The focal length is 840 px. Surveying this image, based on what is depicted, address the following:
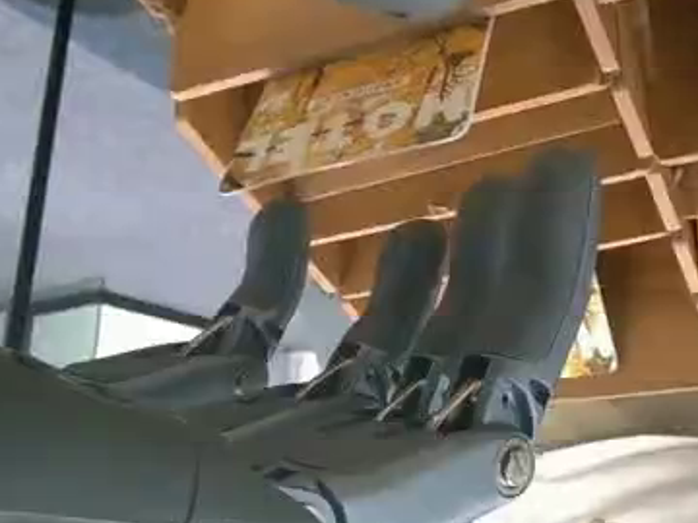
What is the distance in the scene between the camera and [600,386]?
10.26 inches

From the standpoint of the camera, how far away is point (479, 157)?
213 mm

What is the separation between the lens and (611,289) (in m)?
0.26

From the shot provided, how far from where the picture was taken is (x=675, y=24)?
0.20 metres

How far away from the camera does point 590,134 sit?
197 millimetres
